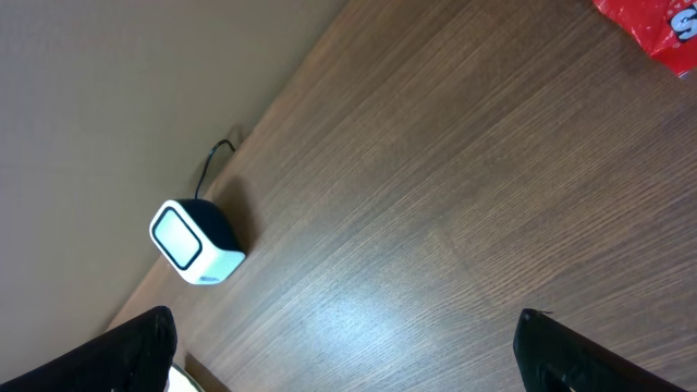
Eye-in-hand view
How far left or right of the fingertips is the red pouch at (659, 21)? right: 22.9 cm
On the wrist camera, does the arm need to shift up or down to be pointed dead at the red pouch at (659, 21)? up
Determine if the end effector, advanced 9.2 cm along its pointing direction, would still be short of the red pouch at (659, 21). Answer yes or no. yes
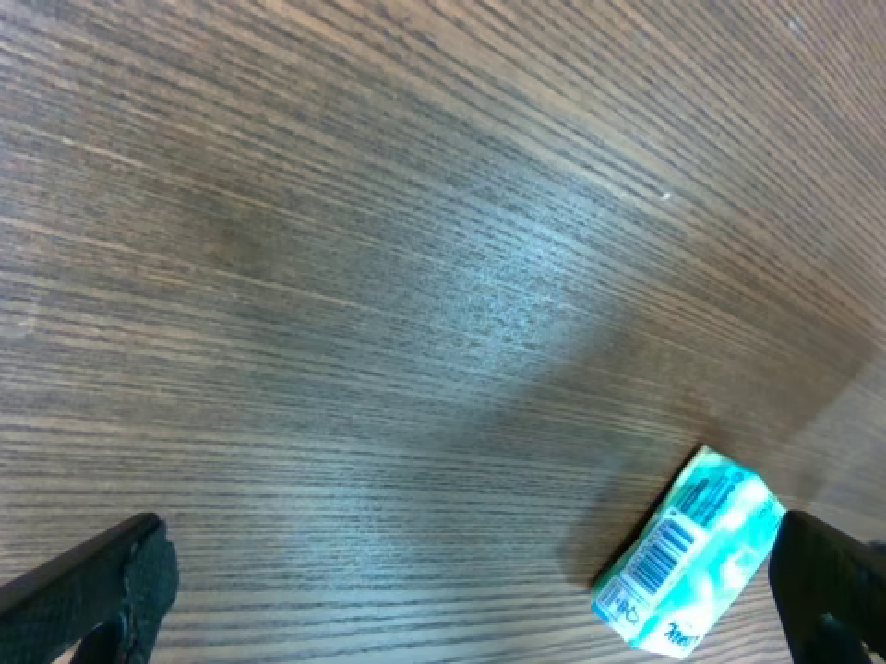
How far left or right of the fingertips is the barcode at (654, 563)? right: 6.5 cm
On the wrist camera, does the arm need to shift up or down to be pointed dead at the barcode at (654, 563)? down
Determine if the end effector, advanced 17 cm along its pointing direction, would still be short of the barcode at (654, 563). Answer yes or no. no
